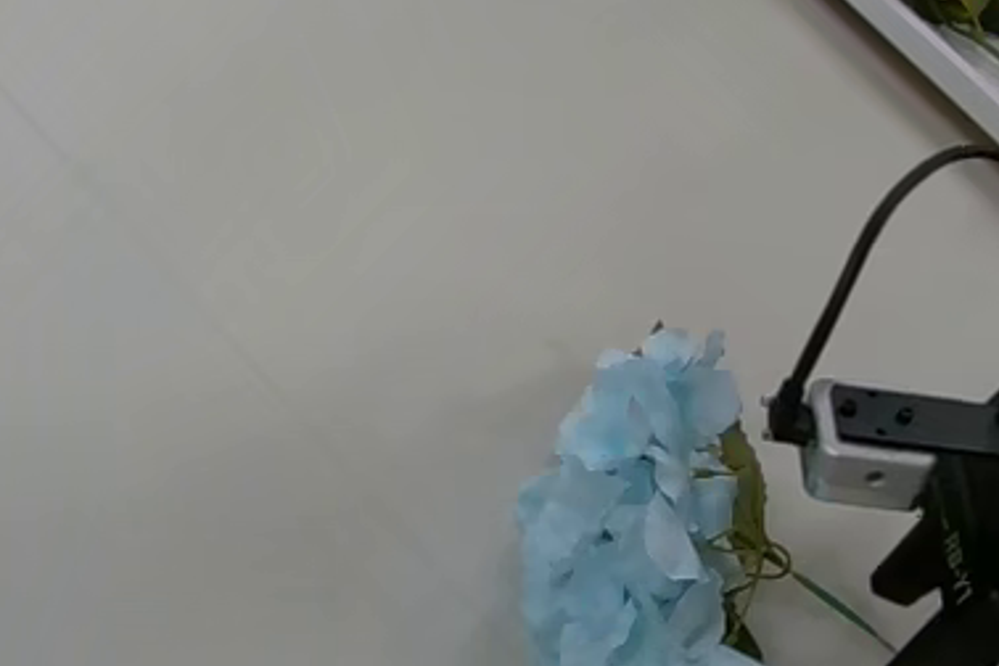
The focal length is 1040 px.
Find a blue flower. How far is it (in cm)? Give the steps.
Position in the image: (622, 572)
Edges: (525, 563), (723, 535)
Size in pixels = √((723 - 525)² + (563 - 535)²) = 200 px
Real size ≈ 7.5 cm
Depth = focal length · real size / size in pixels = 1040 · 7.5 / 200 = 39.0 cm
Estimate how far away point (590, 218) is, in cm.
54.4
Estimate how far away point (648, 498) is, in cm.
36.7
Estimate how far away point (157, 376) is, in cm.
41.1
